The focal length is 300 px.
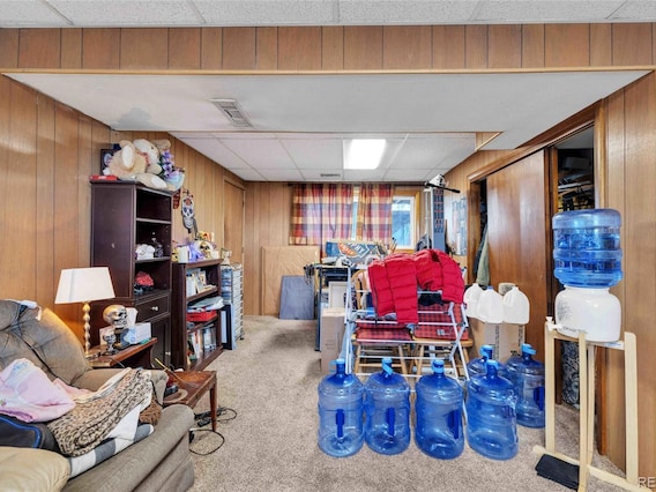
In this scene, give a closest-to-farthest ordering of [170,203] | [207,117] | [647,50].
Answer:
[647,50], [207,117], [170,203]

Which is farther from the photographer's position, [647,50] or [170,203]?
[170,203]

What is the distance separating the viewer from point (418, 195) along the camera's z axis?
5138 millimetres

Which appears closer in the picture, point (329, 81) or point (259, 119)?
point (329, 81)

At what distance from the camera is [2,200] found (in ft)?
5.67

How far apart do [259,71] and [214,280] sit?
268cm

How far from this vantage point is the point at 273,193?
17.2 feet

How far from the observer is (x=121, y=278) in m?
2.26

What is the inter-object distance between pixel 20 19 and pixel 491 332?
3729 mm

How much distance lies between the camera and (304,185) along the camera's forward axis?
17.0ft

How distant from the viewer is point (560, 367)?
91.7 inches

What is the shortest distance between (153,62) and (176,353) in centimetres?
240

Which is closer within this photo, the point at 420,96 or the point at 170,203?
the point at 420,96

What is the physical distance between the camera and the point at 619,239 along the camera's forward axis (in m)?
1.63

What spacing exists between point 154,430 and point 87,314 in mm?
984

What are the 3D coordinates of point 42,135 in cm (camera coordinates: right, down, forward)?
(-177, -69, 193)

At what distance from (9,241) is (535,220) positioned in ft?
11.9

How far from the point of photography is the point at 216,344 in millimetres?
3499

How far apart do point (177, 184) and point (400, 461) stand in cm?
275

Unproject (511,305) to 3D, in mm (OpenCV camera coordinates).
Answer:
(1412, 455, 2197)

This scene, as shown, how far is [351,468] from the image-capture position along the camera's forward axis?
5.54 feet

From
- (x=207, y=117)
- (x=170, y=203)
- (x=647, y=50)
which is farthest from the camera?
(x=170, y=203)

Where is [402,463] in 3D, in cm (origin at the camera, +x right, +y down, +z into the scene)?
(44, 127, 171)
